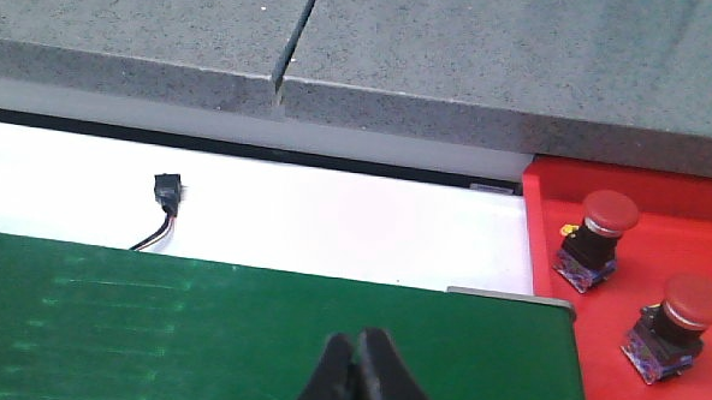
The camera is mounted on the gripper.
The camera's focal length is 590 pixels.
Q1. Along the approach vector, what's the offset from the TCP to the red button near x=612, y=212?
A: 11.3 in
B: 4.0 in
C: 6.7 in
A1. A: 11.3 in

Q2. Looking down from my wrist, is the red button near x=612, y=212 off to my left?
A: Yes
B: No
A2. B: No

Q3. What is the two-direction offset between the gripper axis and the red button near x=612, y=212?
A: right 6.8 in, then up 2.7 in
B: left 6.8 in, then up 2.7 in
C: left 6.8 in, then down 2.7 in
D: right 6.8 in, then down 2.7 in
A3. D: right 6.8 in, then down 2.7 in

